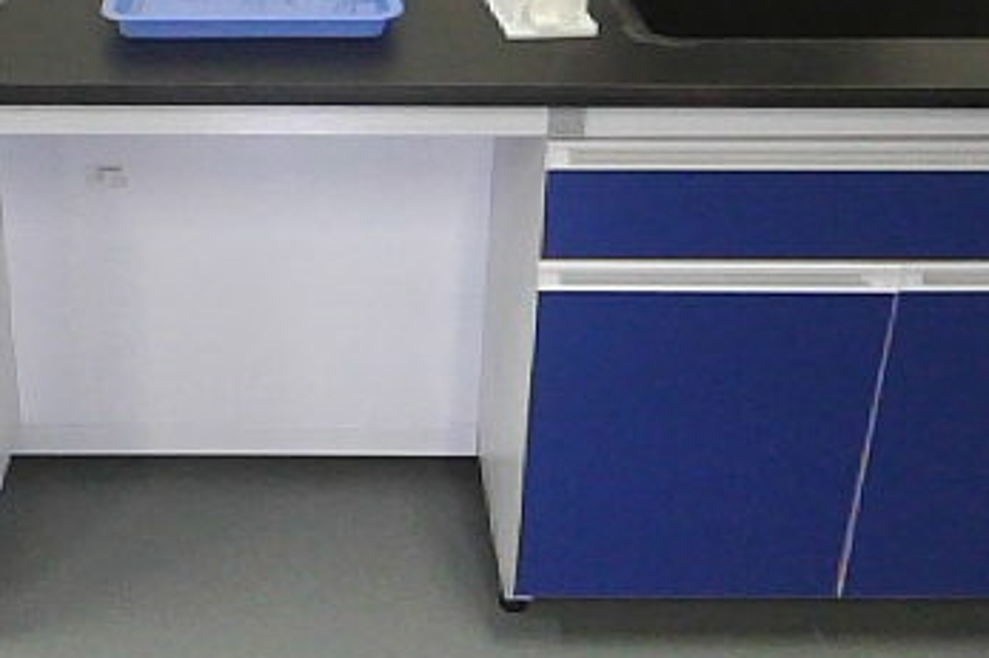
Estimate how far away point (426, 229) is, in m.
1.91
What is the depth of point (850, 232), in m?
1.53
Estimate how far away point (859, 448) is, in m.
1.66
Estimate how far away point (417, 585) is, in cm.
186.4
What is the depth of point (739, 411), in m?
1.63
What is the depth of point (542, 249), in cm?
152.7
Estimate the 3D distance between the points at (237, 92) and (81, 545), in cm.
82.8
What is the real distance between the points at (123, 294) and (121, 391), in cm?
15.7
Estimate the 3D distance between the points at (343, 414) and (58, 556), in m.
0.45
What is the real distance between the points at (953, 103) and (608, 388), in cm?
47.5
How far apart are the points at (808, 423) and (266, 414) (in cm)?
76.0
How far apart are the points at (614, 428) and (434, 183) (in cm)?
42.2
